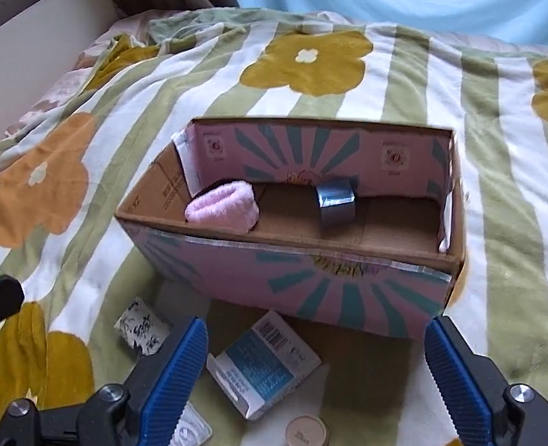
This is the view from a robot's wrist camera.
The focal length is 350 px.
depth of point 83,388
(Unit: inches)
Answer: 12.7 inches.
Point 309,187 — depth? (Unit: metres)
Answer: 0.435 metres.
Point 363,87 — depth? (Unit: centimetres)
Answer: 55.4 centimetres.
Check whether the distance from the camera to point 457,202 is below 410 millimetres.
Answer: Yes.
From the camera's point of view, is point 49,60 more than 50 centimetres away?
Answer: Yes.
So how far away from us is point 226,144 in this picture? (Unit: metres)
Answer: 0.434 metres.
